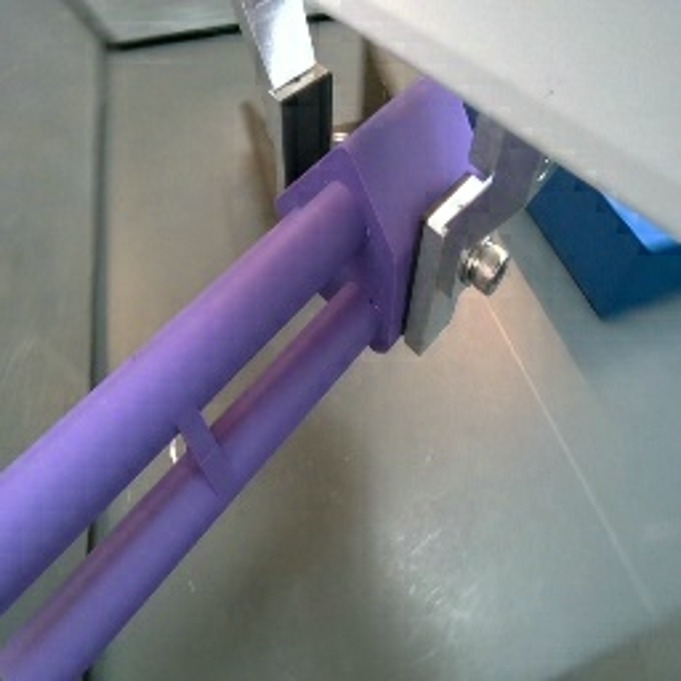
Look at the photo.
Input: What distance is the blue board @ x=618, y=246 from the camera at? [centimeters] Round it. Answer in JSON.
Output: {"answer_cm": 25}
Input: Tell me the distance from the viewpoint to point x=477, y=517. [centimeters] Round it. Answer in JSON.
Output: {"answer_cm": 21}
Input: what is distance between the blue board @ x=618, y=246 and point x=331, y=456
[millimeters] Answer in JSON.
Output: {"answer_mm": 200}
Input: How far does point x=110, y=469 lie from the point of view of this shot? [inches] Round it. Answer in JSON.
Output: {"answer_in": 3}
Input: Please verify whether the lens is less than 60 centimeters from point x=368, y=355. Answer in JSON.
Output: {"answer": true}
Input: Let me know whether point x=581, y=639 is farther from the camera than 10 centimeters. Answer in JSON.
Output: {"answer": true}
